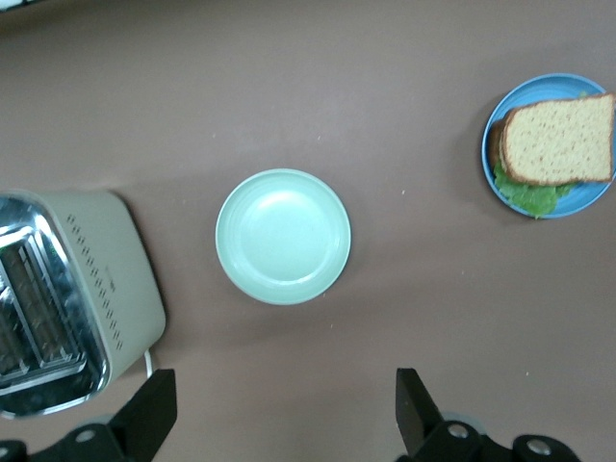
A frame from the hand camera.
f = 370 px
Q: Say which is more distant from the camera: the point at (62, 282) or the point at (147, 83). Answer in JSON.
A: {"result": "point at (147, 83)"}
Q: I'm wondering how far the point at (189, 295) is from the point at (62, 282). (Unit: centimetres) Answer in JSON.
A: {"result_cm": 20.8}
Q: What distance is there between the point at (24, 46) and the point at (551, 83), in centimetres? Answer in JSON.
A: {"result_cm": 75.9}
